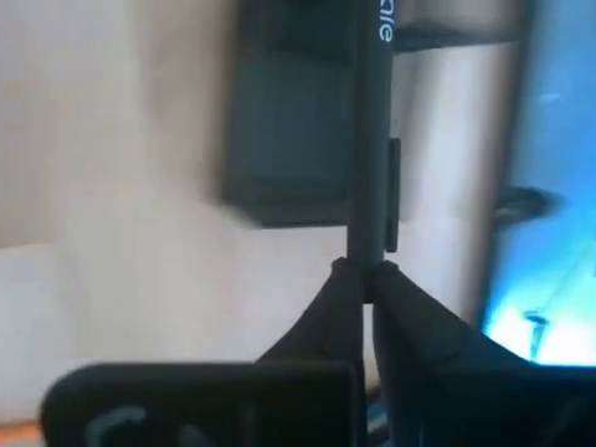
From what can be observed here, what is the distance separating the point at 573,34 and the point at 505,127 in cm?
13.0

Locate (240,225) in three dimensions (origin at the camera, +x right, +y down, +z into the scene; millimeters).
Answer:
(-36, 1, 255)

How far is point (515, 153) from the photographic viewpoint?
354 millimetres

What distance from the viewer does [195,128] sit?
0.738 feet

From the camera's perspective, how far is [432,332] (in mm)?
71

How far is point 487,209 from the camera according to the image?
1.215 ft

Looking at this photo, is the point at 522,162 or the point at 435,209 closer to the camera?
the point at 435,209

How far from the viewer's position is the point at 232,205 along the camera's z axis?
0.248 metres

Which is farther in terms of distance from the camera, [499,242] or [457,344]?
[499,242]

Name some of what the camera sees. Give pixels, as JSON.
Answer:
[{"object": "slim black pen", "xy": [366, 137]}]

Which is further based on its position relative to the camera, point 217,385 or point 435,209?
point 435,209

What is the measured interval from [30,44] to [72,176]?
0.060 meters

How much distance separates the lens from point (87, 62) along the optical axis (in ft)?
0.631

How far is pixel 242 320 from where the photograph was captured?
10.82 inches

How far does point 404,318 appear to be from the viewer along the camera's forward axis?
0.247ft

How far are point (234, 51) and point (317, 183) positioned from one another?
9.6cm

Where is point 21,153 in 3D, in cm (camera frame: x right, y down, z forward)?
(-12.6, -3.2, 19.0)

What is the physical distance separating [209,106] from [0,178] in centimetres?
10.3
